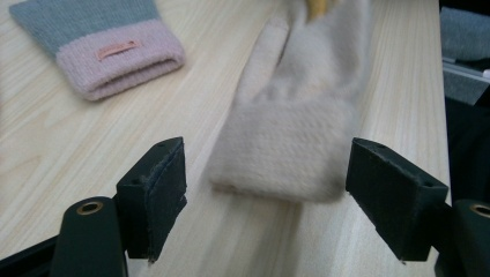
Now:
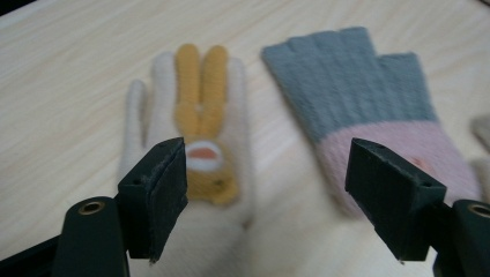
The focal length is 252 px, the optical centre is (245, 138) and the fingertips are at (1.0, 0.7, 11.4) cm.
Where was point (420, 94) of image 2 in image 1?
[147, 5]
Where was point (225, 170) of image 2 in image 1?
out of view
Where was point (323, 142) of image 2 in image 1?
[57, 54]
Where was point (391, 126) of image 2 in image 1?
[117, 29]
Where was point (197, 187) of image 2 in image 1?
out of view
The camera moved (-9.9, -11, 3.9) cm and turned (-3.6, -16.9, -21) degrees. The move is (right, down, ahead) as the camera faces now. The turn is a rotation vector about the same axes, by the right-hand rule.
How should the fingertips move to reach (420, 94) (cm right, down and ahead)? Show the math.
Same point in image 1: (147, 5)
Lens distortion: small
Without the rotation = (147, 5) rotated by (3.6, 16.9, 21) degrees = (278, -23)
Shift in x = 278 - 420 = -142 px
Pixels from centre = 278 - 245 = 33 px
Depth = (focal length * move right - pixels from centre * move ahead) / shift = (252 * (-9.9) - 33 * 3.9) / (-142) = (-2494.8 - 128.7) / (-142) = -2623.5 / (-142) = 18.5 cm
Right of the camera ~ 13.0 cm
Down from the camera ~ -3.3 cm
From the fingertips = (right, down, depth) - fingertips = (13.0, -3.3, 18.5) - (1.0, 0.7, 11.4) = (12.0, -4.0, 7.1) cm
Between the fingers? no
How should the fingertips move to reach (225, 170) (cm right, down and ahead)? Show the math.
Same point in image 1: out of view, so can't triangulate
Depth by eye ~ 15.2 cm
Right of the camera = (x - centre x) * depth / focal length = (225 - 245) * 15.2 / 252 = -1.2 cm
Down from the camera = (y - centre y) * depth / focal length = (170 - 138) * 15.2 / 252 = 1.9 cm
From the fingertips = (right, down, depth) - fingertips = (-1.2, 1.9, 15.2) - (1.0, 0.7, 11.4) = (-2.2, 1.2, 3.8) cm
Between the fingers? no
